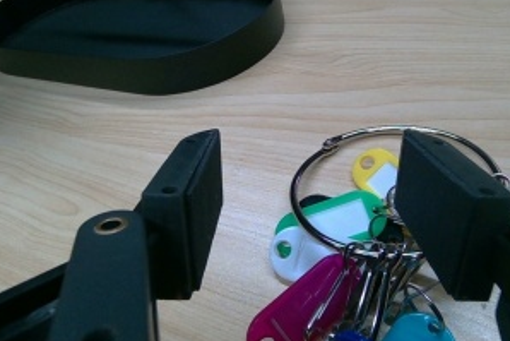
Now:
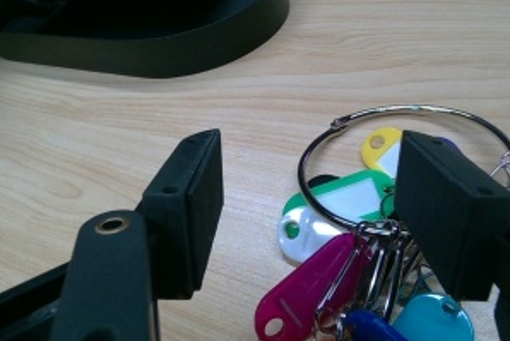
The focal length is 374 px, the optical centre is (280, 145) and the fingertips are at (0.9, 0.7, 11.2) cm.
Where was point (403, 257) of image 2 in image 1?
[389, 278]
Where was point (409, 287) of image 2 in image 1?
[397, 306]
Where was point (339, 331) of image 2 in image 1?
out of view
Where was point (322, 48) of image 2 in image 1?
[316, 67]
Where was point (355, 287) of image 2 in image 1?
[343, 306]
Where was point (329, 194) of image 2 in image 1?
[319, 214]
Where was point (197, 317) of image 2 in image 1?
[191, 335]
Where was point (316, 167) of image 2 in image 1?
[308, 186]
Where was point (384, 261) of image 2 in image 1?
[372, 281]
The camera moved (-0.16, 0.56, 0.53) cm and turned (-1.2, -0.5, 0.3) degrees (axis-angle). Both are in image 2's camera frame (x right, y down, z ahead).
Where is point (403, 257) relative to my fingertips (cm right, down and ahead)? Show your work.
Match in image 1: (389, 278)
Lens distortion: small
Corrected for the turn = (389, 278) rotated by (1.2, 0.5, -0.3) degrees = (392, 269)
Parallax in y = 269 - 257 = 12 px
Pixels from centre = 269 - 145 = 124 px
Depth = (focal length * move down - pixels from centre * move ahead) / parallax = (374 * 0.56 - 124 * 0.53) / 12 = (209.44 - 65.72) / 12 = 143.72 / 12 = 12.0 cm
Right of the camera = (x - centre x) * depth / focal length = (403 - 280) * 12.0 / 374 = 3.9 cm
Down from the camera = (y - centre y) * depth / focal length = (257 - 145) * 12.0 / 374 = 3.6 cm
Offset = (right, down, depth) - fingertips = (3.9, 3.6, 12.0) - (0.9, 0.7, 11.2) = (3.0, 2.9, 0.8) cm
Would closing now pinch that exact spot? no
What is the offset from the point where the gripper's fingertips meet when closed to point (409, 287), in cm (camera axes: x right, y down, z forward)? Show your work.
Match in image 1: (397, 306)
Lens distortion: small
Corrected for the turn = (397, 306) rotated by (1.2, 0.5, -0.3) degrees = (400, 297)
Parallax in y = 297 - 287 = 10 px
Pixels from centre = 297 - 145 = 152 px
Depth = (focal length * move down - pixels from centre * move ahead) / parallax = (374 * 0.56 - 152 * 0.53) / 10 = (209.44 - 80.56) / 10 = 128.88 / 10 = 12.9 cm
Right of the camera = (x - centre x) * depth / focal length = (409 - 280) * 12.9 / 374 = 4.4 cm
Down from the camera = (y - centre y) * depth / focal length = (287 - 145) * 12.9 / 374 = 4.9 cm
Offset = (right, down, depth) - fingertips = (4.4, 4.9, 12.9) - (0.9, 0.7, 11.2) = (3.5, 4.2, 1.7) cm
Would closing now pinch that exact spot? no
